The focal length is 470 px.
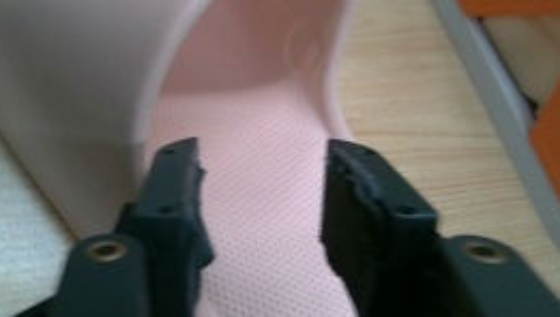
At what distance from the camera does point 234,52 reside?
16.3 cm

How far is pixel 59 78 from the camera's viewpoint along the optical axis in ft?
0.357

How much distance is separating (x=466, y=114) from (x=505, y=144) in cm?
2.5

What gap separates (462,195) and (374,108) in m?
0.057

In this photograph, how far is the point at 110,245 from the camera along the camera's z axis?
0.070 metres

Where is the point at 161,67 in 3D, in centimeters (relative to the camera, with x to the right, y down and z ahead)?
(-2.6, -2.0, 9.9)

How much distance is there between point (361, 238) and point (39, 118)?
8.8 centimetres

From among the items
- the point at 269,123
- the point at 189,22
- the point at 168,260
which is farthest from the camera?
the point at 269,123

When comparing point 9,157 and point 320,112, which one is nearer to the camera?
point 9,157

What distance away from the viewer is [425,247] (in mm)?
81

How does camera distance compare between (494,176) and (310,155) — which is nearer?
(310,155)

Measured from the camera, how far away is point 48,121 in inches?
4.57

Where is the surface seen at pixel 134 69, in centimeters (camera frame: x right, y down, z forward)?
(-3.2, -2.0, 10.0)

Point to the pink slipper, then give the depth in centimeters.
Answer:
(86, 43), 10.3 centimeters

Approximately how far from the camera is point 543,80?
9.74 inches

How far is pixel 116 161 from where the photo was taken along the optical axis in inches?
3.71

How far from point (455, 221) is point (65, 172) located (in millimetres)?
169

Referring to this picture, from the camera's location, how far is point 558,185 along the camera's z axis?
23.6cm
